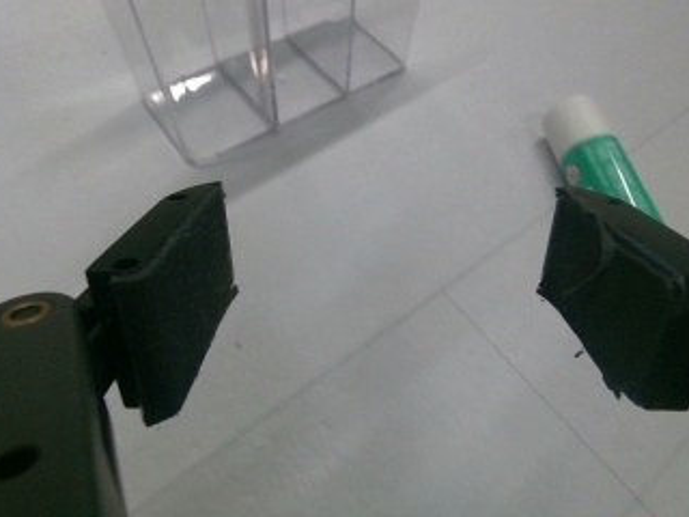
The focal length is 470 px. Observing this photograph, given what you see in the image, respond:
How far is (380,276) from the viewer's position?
0.599ft

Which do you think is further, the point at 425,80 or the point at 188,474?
the point at 425,80

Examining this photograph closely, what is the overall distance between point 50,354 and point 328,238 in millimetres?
132

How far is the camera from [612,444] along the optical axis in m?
0.152

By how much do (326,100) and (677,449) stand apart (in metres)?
0.203

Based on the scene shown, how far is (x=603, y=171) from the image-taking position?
0.186 m

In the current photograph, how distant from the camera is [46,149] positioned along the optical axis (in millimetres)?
209

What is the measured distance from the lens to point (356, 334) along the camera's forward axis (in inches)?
6.67

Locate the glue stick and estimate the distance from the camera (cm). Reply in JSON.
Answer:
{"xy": [597, 162], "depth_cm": 18.8}

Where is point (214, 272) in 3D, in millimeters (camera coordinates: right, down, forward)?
(-28, 3, 102)

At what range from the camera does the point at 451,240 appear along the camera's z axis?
0.193 meters

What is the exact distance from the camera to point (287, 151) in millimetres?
214

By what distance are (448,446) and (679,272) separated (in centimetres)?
10.0

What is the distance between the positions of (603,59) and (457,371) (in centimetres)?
21.1

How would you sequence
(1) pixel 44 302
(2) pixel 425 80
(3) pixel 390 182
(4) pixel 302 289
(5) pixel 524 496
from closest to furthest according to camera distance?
(1) pixel 44 302, (5) pixel 524 496, (4) pixel 302 289, (3) pixel 390 182, (2) pixel 425 80

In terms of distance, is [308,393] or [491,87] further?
[491,87]

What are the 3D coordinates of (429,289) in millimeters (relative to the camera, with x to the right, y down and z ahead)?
(33, 12, 180)

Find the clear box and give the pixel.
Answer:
(261, 67)

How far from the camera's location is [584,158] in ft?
0.630
